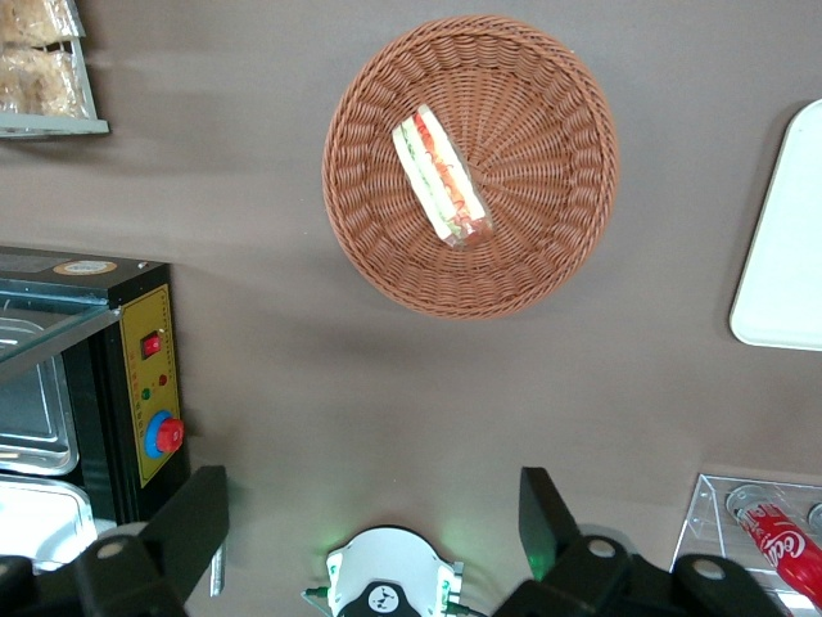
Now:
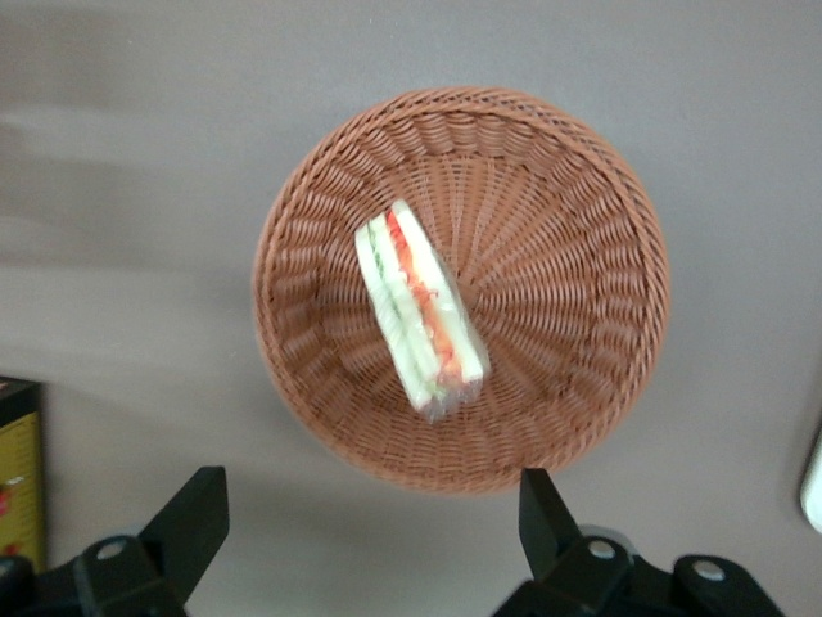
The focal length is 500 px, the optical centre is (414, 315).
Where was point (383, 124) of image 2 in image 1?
[409, 47]
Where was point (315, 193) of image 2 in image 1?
[362, 103]
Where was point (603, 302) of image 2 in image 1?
[575, 174]
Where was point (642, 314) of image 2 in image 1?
[600, 178]
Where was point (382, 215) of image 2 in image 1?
[410, 117]
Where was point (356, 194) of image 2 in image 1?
[391, 103]
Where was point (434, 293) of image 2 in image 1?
[450, 166]
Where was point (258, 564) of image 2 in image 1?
[332, 391]
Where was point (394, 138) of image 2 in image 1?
[417, 58]
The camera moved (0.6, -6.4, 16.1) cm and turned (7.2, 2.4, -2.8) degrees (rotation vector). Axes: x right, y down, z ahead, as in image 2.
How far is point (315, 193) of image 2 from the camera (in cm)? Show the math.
Match in image 1: (362, 103)
Lens distortion: small
With the camera's turn undone = (362, 103) rotated by (-7.2, -2.4, 2.8) degrees = (352, 170)
Disparity in x = 352 - 315 = 37 px
Pixels from centre = 352 - 414 = -62 px
Depth = (focal length · move right - pixels from centre · move ahead) / disparity = (500 · 0.6 - (-62) · 16.1) / 37 = (300 - (-998.2)) / 37 = 1298.2 / 37 = 35.1 cm
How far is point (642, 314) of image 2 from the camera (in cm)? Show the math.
Match in image 1: (600, 178)
Lens distortion: small
With the camera's turn undone = (600, 178) rotated by (-7.2, -2.4, 2.8) degrees = (577, 253)
Disparity in x = 577 - 642 = -65 px
Pixels from centre = 577 - 414 = 163 px
Depth = (focal length · move right - pixels from centre · move ahead) / disparity = (500 · 0.6 - 163 · 16.1) / (-65) = (300 - 2624.3) / (-65) = -2324.3 / (-65) = 35.8 cm
